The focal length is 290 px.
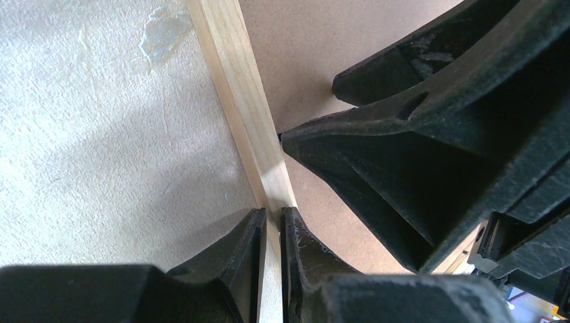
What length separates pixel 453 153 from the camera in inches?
3.15

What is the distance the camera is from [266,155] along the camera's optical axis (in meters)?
0.142

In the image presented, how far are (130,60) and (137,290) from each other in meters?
0.102

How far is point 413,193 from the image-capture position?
3.83 inches

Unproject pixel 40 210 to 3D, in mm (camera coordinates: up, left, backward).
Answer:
(-17, 87, -104)

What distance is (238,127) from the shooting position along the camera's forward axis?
13.5 cm

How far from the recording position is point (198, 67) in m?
0.125

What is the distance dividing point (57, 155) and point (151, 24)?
0.059 metres

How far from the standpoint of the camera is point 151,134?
0.120m

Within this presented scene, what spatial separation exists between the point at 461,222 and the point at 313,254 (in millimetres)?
44

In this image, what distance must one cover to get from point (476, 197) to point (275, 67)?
0.103m

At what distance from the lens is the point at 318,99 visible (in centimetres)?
16.1

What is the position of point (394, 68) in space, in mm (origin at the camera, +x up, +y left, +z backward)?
(41, -49, -128)

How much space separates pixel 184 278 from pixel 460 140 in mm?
73

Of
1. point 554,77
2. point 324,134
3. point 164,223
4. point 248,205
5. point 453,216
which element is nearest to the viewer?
point 554,77

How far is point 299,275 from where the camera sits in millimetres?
70

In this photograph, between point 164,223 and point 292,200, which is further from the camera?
point 292,200

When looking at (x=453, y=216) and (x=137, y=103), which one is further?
(x=137, y=103)

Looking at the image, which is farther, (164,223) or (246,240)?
(164,223)

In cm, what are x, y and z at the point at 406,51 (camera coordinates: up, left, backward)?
(4.6, -5.1, -12.0)

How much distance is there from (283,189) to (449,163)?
0.086m

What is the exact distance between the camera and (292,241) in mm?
97

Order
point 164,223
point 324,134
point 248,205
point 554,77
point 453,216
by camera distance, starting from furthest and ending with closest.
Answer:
point 248,205 → point 164,223 → point 324,134 → point 453,216 → point 554,77
